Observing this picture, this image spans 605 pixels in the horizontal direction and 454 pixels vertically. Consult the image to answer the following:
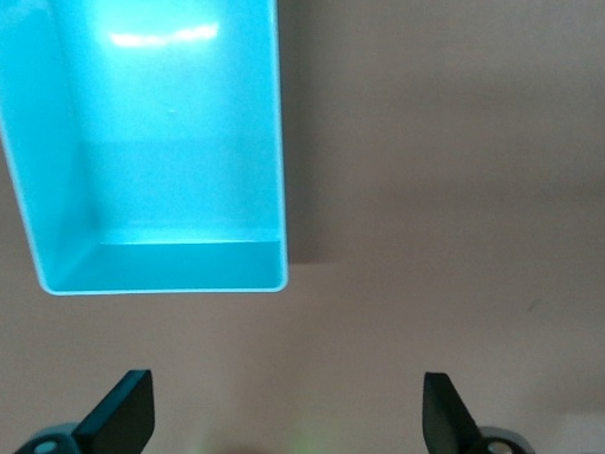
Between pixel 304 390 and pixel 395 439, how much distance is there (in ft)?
0.506

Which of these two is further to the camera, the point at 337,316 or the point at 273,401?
the point at 273,401

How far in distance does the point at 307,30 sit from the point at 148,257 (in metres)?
0.296

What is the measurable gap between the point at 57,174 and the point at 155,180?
0.316ft

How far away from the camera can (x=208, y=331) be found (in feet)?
1.916

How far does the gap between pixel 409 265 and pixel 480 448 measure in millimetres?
447

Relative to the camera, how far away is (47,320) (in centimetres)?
58.4

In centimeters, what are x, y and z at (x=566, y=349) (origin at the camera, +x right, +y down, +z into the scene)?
(34.4, 16.0, 58.3)

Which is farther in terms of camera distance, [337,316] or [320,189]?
[337,316]

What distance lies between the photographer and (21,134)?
0.421m

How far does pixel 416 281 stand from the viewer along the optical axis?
0.552 m

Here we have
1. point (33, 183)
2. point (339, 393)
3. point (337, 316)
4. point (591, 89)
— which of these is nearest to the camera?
point (33, 183)

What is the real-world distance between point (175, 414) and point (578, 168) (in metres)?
0.595

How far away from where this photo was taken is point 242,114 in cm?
48.7

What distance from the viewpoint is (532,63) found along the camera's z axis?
18.12 inches

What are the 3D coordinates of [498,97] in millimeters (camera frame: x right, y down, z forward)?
(206, -136, 473)

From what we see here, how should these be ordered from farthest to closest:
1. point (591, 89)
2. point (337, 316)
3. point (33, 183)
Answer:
point (337, 316), point (591, 89), point (33, 183)

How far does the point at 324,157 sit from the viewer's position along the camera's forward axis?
500 millimetres

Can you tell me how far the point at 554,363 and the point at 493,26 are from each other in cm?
43.0

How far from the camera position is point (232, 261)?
499 millimetres

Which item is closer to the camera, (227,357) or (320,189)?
(320,189)

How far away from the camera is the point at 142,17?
1.493ft

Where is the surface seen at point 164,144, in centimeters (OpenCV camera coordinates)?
(-14.9, -8.9, 50.1)
